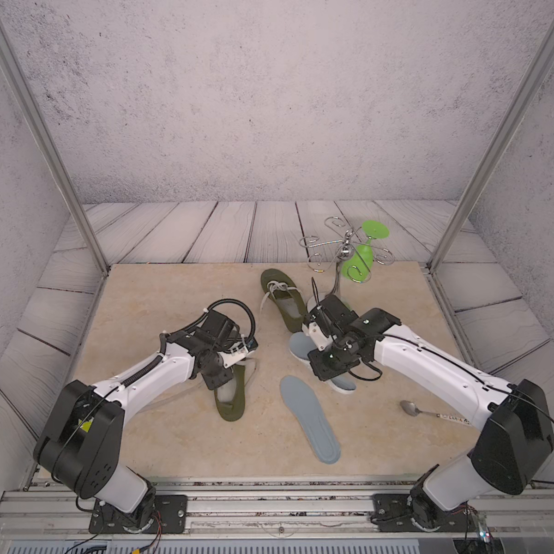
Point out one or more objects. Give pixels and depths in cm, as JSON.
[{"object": "chrome metal stand", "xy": [340, 244], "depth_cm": 88.2}]
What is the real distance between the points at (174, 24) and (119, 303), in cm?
78.5
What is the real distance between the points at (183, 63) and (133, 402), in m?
0.748
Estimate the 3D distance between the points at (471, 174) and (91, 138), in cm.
106.5
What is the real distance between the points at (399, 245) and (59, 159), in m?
1.096
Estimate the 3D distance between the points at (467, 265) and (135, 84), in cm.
107.5
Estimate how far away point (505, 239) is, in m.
0.930
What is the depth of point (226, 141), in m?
0.940
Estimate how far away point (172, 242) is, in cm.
119.9
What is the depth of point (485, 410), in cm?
44.2
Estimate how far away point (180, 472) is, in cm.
81.0
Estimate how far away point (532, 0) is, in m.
0.719
